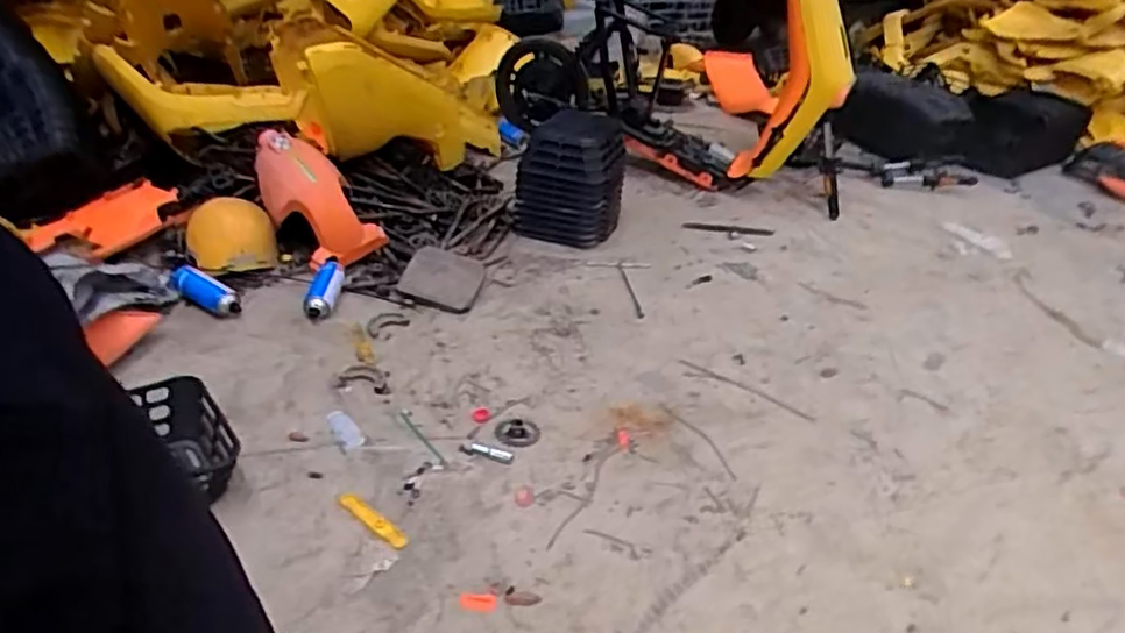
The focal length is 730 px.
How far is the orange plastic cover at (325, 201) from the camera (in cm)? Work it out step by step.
Edges: (259, 134), (356, 262)
Physical size ≈ 40.1 cm
Size in pixels = √((356 - 259)² + (262 - 134)²) = 161 px
Distance from the camera = focal length · physical size / size in pixels = 730 · 40.1 / 161 = 181.8 cm
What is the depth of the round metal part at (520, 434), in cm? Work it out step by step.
Edges: (494, 432), (540, 432)
Physical size ≈ 8.9 cm
Size in pixels = 540 - 494 = 46 px
Distance from the camera = focal length · physical size / size in pixels = 730 · 8.9 / 46 = 141.2 cm
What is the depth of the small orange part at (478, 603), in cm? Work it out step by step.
Edges: (459, 602), (497, 602)
Physical size ≈ 5.7 cm
Size in pixels = 497 - 459 = 38 px
Distance from the camera = focal length · physical size / size in pixels = 730 · 5.7 / 38 = 109.5 cm
